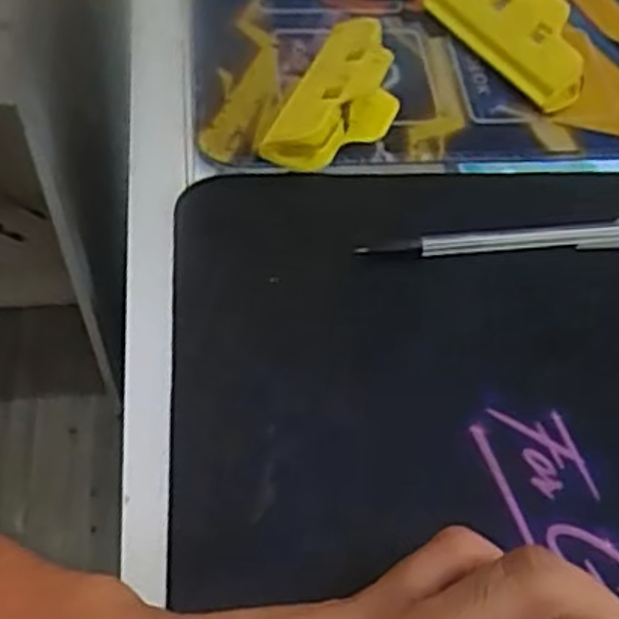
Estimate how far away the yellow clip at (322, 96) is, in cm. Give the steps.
Edge pixels: (379, 20), (281, 168)
Actual span: about 8.2 cm
Apparent span = sqrt((379 - 281)^2 + (168 - 20)^2) = 178 px
Focal length: about 860 px
Distance from the camera = focal length * actual span / apparent span = 860 * 8.2 / 178 = 39.6 cm
